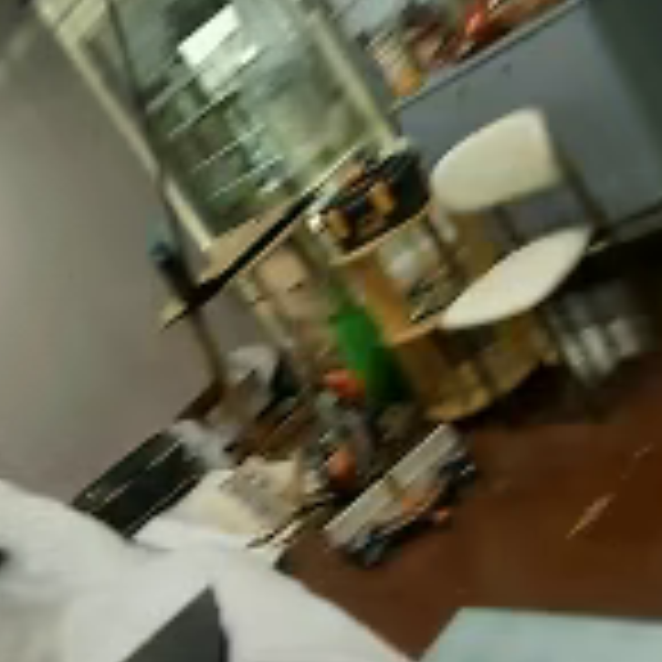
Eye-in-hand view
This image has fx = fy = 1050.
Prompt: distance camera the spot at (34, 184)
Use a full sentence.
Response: The photo places the spot at (34, 184) at a depth of 10.8 ft.

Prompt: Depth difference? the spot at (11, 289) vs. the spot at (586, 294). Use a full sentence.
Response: In this image, the spot at (11, 289) is behind the spot at (586, 294) by roughly 2.1 ft.

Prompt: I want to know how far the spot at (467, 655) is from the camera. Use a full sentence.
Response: The depth at the spot at (467, 655) is 3.3 ft.

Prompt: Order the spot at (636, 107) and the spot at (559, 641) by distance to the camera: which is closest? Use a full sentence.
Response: In the comparison between the spot at (636, 107) and the spot at (559, 641), the closer to the camera is the spot at (559, 641).

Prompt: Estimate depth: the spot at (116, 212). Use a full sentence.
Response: The distance from the camera to the spot at (116, 212) is 11.2 ft.

